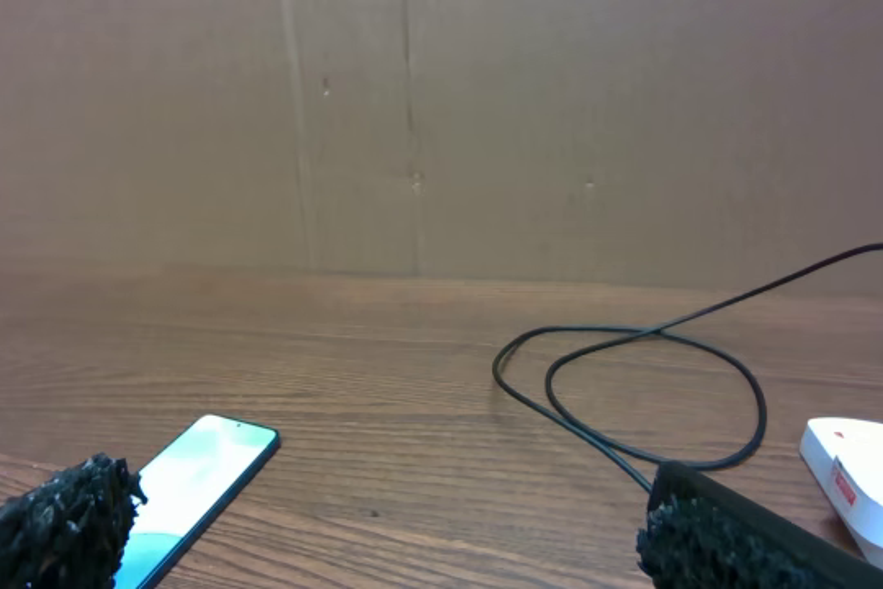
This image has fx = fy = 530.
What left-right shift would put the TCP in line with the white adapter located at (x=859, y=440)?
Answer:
right 27.9 centimetres
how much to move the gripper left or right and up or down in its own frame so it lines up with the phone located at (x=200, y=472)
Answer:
left 13.4 centimetres, then down 19.0 centimetres
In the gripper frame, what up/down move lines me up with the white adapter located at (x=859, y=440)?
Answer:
down 14.2 centimetres
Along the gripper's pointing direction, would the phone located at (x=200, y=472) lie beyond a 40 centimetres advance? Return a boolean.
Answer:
false
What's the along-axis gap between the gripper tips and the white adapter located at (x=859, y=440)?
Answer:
around 18.2 centimetres
